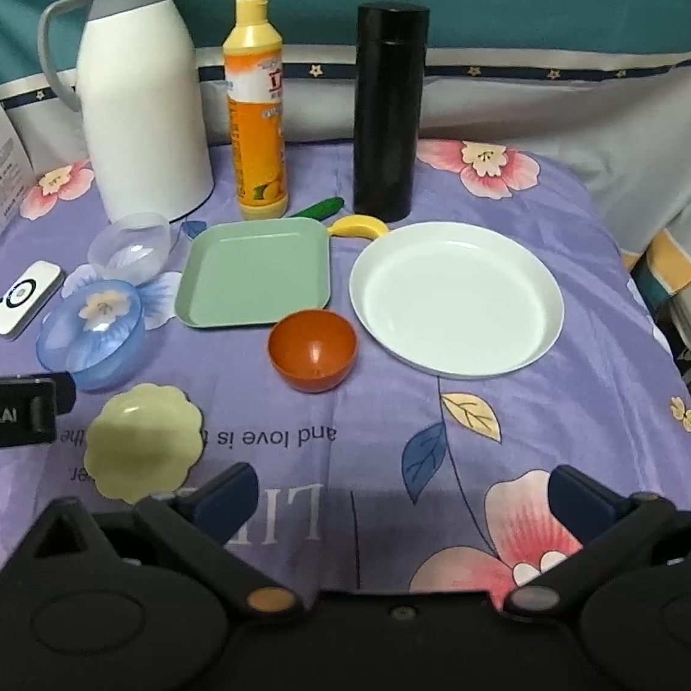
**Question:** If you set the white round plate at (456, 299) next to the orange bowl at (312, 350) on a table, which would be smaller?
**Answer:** The orange bowl

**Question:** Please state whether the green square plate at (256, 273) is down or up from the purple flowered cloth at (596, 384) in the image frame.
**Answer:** Up

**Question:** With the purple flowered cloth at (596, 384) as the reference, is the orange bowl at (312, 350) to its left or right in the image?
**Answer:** Left

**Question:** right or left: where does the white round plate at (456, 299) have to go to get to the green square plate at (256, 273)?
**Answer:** Left

